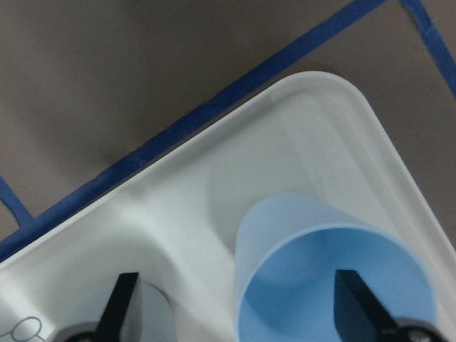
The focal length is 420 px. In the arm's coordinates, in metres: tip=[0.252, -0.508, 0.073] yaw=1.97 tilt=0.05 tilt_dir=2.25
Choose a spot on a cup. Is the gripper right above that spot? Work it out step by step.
Cup: at (297, 282)
Going straight down, the gripper lands at: (236, 289)
Error right in the picture: about 0.042 m
Error up in the picture: about -0.031 m
Picture right, in the arm's axes = (cos(yaw), sin(yaw)) = (cos(1.97), sin(1.97)) = (-0.389, 0.921)
Picture up, in the arm's axes = (-sin(yaw), cos(yaw)) = (-0.921, -0.389)
Move = error right * picture right + error up * picture up = 0.042 * (-0.389, 0.921) + (-0.031) * (-0.921, -0.389) = (0.012, 0.051) m
New position = tip + move = (0.252, -0.508) + (0.012, 0.051) = (0.264, -0.457) m
Length of the move = sqrt(0.012^2 + 0.051^2) = 0.052 m
Lined up (within 0.02 m)? 0.052 >= 0.02, so no
